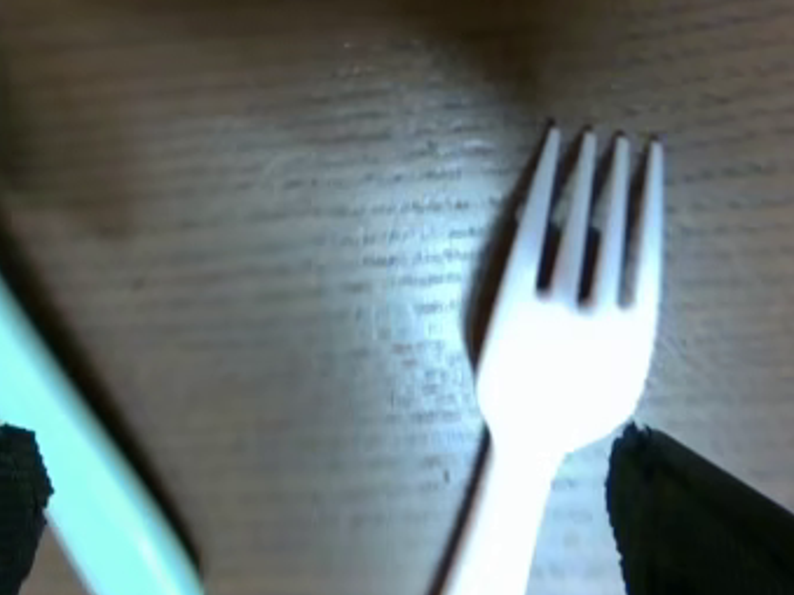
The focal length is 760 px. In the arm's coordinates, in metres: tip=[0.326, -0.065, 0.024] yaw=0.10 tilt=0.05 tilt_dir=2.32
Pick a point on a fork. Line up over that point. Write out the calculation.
Fork: pixel (570, 343)
Going straight down, the gripper lands at: (319, 317)
Offset right in the image ~ 0.039 m
Offset up in the image ~ 0.002 m
Image right, in the arm's axes = (cos(yaw), sin(yaw)) = (cos(0.10), sin(0.10)) = (0.995, 0.100)
Image up, in the arm's axes = (-sin(yaw), cos(yaw)) = (-0.100, 0.995)
Move = offset right * image right + offset up * image up = 0.039 * (0.995, 0.100) + 0.002 * (-0.100, 0.995) = (0.039, 0.006) m
Goal = tip + move = (0.326, -0.065) + (0.039, 0.006) = (0.365, -0.059) m
Distance to move = sqrt(0.039**2 + 0.006**2) = 0.039 m
Lined up before the move (within 0.02 m)? 0.039 >= 0.02, so no
